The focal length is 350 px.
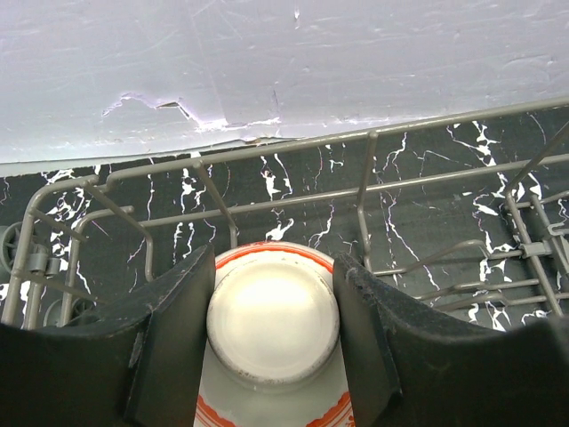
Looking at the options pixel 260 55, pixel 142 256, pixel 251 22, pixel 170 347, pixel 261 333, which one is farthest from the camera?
pixel 142 256

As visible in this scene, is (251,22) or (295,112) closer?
(251,22)

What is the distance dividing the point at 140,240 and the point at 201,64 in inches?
5.20

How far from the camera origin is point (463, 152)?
0.833 feet

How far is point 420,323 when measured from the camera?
0.074m

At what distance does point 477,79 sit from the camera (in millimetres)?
241

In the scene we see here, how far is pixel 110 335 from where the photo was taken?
60 mm

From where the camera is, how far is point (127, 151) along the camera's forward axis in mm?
294

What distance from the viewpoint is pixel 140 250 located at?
25.3 centimetres

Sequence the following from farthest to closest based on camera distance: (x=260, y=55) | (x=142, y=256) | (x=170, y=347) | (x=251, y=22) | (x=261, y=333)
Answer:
(x=142, y=256)
(x=260, y=55)
(x=251, y=22)
(x=261, y=333)
(x=170, y=347)

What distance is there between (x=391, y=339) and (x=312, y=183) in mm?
191

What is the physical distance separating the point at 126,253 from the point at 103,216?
0.040 meters

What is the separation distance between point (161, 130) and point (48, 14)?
0.339 ft

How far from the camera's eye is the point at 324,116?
0.892ft

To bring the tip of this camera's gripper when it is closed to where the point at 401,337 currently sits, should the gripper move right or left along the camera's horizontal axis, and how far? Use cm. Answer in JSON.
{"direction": "right", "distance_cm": 2.6}

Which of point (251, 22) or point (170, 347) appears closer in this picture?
point (170, 347)

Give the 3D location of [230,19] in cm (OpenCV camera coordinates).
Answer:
(-2.8, -11.7, 20.5)

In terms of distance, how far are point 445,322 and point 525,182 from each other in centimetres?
21.7

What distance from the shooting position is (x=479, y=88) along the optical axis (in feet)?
0.811

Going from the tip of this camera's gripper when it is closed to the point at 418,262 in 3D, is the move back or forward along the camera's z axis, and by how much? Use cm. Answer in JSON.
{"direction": "forward", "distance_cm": 7.5}

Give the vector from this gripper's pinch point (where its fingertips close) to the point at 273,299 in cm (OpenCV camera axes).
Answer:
(0.0, 1.2, -2.0)

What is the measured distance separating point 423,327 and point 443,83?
0.743ft

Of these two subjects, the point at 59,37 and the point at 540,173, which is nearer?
the point at 59,37

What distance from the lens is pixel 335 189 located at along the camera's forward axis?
25.4 cm

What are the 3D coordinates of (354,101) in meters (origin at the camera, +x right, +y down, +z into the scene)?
(0.057, -0.085, 0.259)

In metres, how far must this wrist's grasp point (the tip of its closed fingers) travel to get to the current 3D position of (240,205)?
0.116

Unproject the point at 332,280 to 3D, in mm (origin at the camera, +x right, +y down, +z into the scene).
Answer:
(22, 27, 144)
